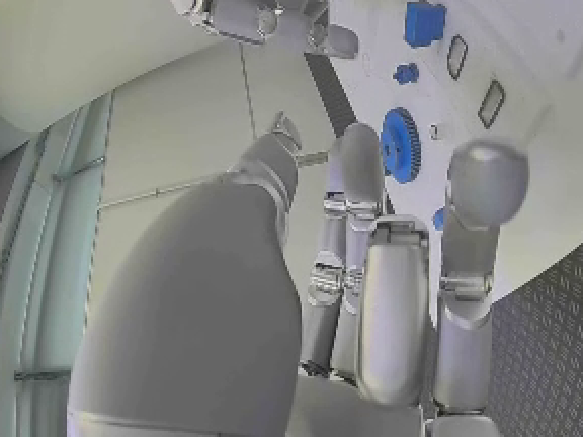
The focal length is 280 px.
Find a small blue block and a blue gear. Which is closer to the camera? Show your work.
Small blue block: at (424, 21), depth: about 13.7 cm
Blue gear: at (399, 134), depth: about 21.7 cm
Comparison: 13.7 < 21.7
Closer: small blue block
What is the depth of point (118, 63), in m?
1.269
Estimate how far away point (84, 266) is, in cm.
146.9
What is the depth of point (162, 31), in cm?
115.3
